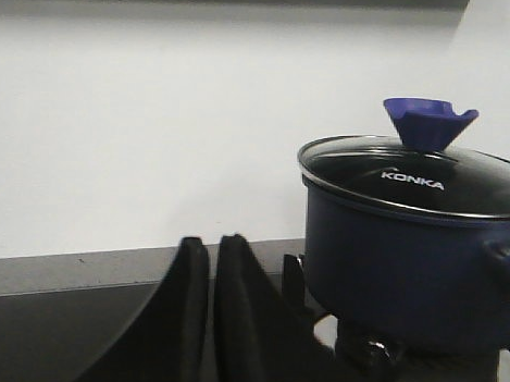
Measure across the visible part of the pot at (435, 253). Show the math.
True size: about 16.4 cm
Edges: (430, 100), (430, 350)
Size in the image = 350 - 100 = 250 px
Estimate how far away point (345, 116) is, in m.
0.637
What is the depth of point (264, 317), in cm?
7.7
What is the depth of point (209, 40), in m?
0.589
